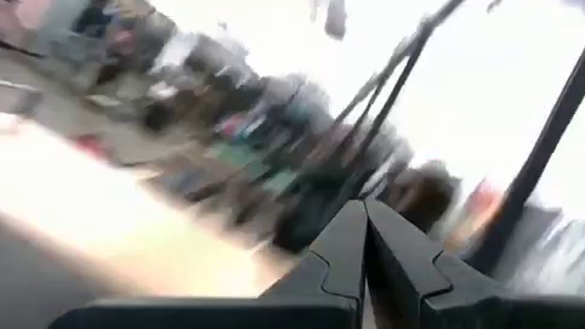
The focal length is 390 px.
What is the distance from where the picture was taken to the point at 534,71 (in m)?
2.515

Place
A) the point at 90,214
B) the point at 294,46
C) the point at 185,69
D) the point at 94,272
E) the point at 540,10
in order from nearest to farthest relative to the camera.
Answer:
the point at 94,272, the point at 90,214, the point at 540,10, the point at 294,46, the point at 185,69

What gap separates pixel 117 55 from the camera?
12.722 ft

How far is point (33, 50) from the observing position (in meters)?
3.797

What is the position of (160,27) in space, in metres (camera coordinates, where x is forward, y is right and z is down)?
(3.781, -1.226, -1.291)

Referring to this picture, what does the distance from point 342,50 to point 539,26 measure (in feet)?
4.685

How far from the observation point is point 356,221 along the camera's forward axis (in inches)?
3.48

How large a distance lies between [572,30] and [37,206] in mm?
3116

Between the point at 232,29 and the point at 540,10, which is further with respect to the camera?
the point at 232,29

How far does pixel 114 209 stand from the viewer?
1.172ft

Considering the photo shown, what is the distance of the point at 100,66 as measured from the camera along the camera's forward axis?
12.775ft

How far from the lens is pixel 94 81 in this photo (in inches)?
154.59

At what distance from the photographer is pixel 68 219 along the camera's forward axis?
0.298 m

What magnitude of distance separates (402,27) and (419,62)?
36.5 centimetres

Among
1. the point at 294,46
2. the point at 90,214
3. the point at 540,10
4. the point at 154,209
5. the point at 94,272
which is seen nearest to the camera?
the point at 94,272

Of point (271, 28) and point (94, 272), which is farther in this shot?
point (271, 28)

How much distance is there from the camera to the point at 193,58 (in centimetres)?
368.5

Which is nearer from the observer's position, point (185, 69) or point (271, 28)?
point (271, 28)

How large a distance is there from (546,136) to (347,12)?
8.626 ft

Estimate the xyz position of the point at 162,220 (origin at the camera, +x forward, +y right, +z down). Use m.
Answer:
(0.395, -0.124, 0.054)

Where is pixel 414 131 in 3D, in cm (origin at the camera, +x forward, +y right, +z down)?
(279.1, 89.2, -23.9)

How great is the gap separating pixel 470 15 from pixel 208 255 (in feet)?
9.431

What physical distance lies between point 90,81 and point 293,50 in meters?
2.037
